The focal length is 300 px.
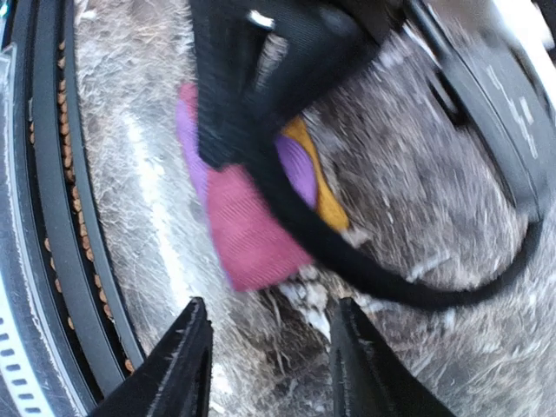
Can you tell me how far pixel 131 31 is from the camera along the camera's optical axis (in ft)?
0.519

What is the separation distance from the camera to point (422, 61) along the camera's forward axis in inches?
6.38

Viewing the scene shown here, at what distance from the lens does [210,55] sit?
0.098 metres

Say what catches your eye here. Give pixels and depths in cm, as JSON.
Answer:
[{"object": "sock", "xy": [248, 231], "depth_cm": 10.9}]

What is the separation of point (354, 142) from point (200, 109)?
0.280ft

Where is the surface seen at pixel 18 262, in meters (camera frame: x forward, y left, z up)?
(0.136, 0.154, -0.033)

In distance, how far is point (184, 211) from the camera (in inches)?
5.79

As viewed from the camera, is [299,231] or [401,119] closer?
[299,231]

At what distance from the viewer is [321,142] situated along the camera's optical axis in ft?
0.503

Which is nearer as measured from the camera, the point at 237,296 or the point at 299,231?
the point at 299,231

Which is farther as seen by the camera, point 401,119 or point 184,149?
point 401,119

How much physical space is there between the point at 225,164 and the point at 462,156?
0.143 metres

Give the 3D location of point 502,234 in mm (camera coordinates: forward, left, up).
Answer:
(152, -151, -16)

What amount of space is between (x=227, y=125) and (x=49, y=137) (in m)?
0.130

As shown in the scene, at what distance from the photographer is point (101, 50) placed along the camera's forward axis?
156mm

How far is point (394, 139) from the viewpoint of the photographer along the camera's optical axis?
15.5 centimetres

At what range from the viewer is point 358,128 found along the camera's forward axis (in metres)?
0.155

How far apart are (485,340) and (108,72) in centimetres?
29.4
